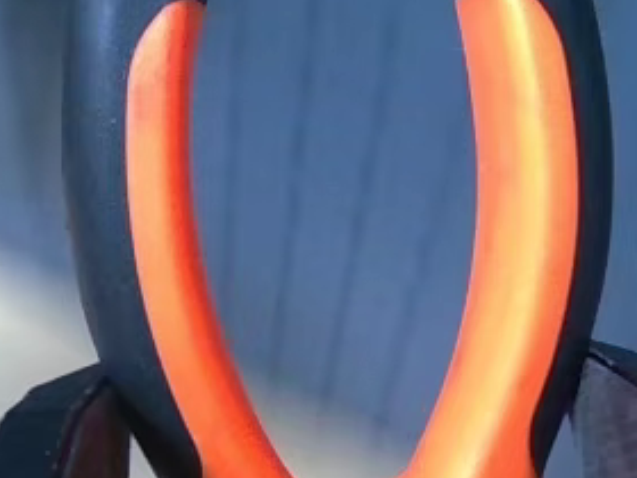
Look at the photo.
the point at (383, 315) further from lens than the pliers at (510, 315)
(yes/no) Yes.
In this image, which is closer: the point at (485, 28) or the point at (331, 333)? point at (485, 28)
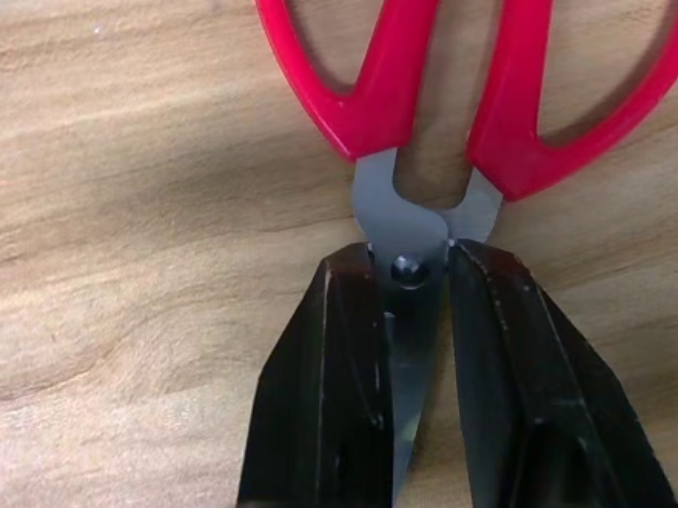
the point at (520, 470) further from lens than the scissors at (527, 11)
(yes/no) No.
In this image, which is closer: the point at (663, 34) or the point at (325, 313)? point at (325, 313)
